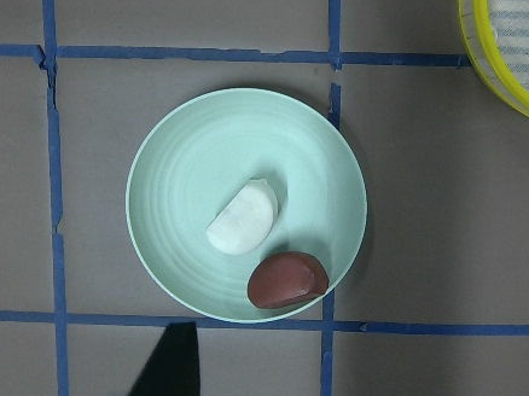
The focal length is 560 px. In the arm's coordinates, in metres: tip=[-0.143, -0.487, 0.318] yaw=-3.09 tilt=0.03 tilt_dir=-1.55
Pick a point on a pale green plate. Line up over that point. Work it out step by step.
Pale green plate: pixel (228, 138)
Where the gripper would land: (339, 172)
Error right in the picture ≈ -0.095 m
Error up in the picture ≈ 0.031 m
Picture right, in the arm's axes = (cos(yaw), sin(yaw)) = (cos(-3.09), sin(-3.09)) = (-0.999, -0.052)
Picture up, in the arm's axes = (-sin(yaw), cos(yaw)) = (0.052, -0.999)
Move = error right · picture right + error up · picture up = -0.095 · (-0.999, -0.052) + 0.031 · (0.052, -0.999) = (0.097, -0.026) m
Target = tip + move = (-0.143, -0.487) + (0.097, -0.026) = (-0.046, -0.513) m
Length of the move = √(0.097² + (-0.026)²) = 0.100 m
Lined up before the move (within 0.02 m)? 0.100 ≥ 0.02, so no
